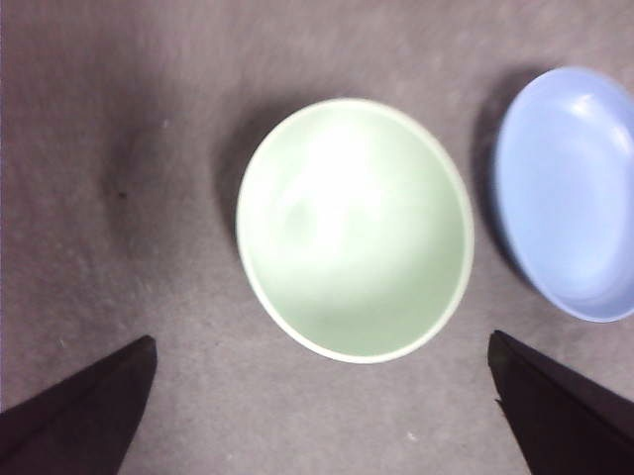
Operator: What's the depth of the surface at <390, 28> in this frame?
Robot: I'd say 32.1 centimetres.
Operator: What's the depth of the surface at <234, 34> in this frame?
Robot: I'd say 27.5 centimetres.
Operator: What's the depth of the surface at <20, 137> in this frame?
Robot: I'd say 22.4 centimetres.
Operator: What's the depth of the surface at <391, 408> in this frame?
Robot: I'd say 29.0 centimetres.
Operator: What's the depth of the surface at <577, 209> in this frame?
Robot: I'd say 36.6 centimetres.
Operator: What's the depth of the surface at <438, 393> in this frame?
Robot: I'd say 30.5 centimetres.
